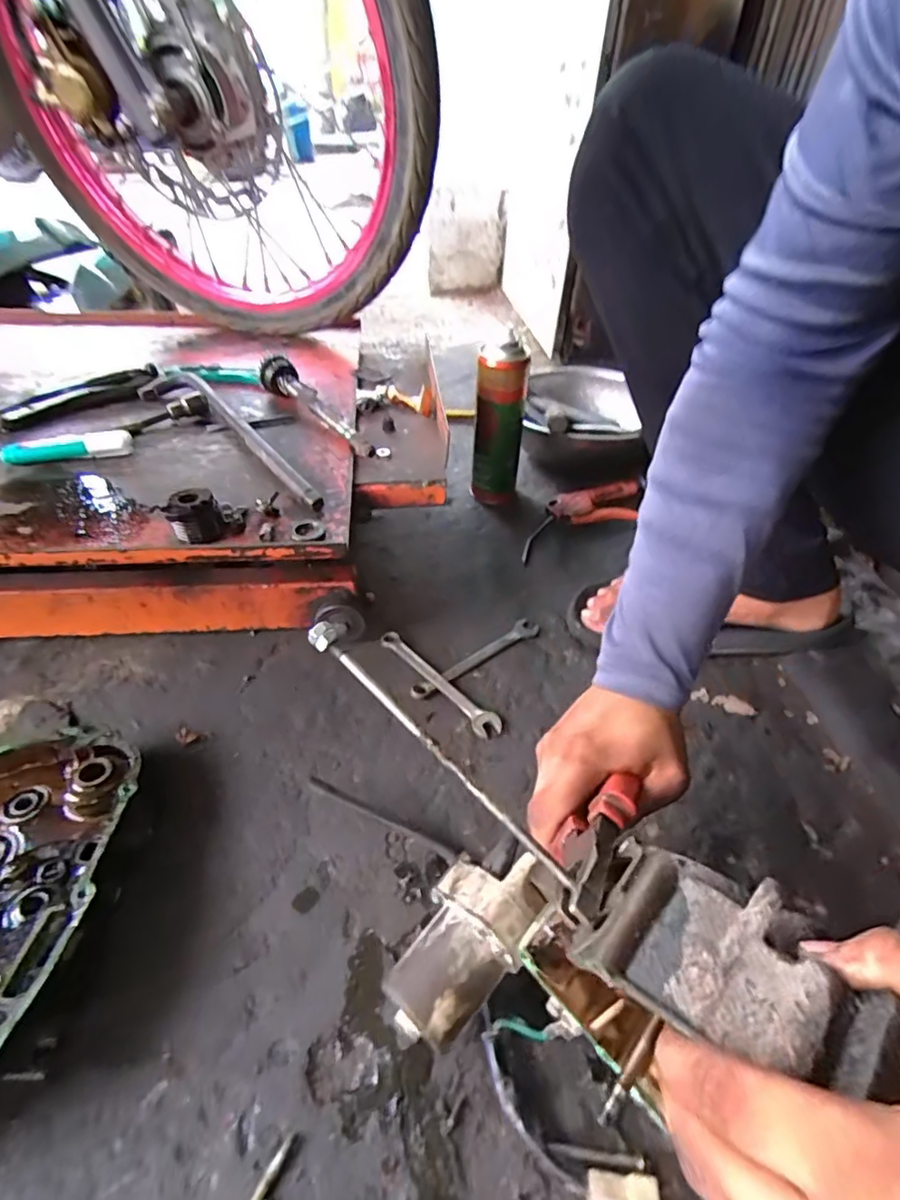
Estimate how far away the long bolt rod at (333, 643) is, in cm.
26.6
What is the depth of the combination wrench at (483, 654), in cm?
57.7
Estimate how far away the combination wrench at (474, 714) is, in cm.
55.2
